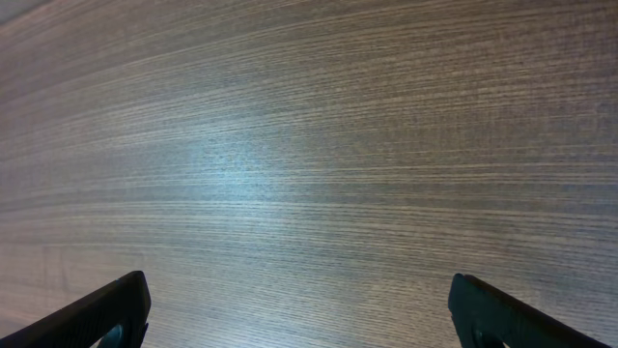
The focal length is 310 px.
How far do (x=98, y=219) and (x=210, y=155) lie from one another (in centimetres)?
16.3

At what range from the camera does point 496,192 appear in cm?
17.9

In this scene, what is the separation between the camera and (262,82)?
24.1 cm

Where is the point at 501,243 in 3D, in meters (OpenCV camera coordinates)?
(0.112, 0.040, 0.179)

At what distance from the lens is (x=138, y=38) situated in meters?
0.29

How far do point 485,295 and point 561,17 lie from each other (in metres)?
0.17

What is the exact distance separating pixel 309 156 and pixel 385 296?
0.11 meters

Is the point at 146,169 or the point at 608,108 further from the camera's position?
the point at 146,169

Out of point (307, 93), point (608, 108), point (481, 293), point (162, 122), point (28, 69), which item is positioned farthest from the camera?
point (28, 69)

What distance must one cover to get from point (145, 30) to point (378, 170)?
0.25 meters

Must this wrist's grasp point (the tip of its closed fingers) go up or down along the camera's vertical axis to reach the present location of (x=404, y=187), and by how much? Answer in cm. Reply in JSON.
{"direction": "up", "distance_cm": 2.6}

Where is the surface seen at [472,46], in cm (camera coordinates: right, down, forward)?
(9.8, -7.4, 18.2)

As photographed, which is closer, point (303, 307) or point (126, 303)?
point (126, 303)

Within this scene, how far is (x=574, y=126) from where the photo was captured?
16.4 centimetres

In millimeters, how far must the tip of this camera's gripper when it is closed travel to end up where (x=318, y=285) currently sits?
139

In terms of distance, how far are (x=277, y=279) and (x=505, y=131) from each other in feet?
0.60

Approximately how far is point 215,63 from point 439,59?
17.2cm

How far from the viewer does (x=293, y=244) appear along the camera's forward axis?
233 mm

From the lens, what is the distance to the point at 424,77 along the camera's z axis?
0.19m

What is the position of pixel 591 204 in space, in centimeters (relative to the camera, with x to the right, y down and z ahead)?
(14.9, 1.6, 16.2)

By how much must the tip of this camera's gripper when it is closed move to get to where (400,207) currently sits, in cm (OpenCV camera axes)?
(6.1, -1.3, 10.6)

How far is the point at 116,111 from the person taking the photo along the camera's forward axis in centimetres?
31.0

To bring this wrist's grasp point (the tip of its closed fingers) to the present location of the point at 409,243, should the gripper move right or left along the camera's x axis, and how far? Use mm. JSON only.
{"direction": "right", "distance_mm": 66}

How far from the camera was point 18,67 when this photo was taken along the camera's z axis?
380mm

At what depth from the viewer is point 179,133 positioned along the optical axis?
0.907 ft

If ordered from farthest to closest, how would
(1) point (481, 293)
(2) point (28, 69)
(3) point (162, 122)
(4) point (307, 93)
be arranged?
(2) point (28, 69) → (3) point (162, 122) → (4) point (307, 93) → (1) point (481, 293)

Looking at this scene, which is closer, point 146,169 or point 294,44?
point 294,44
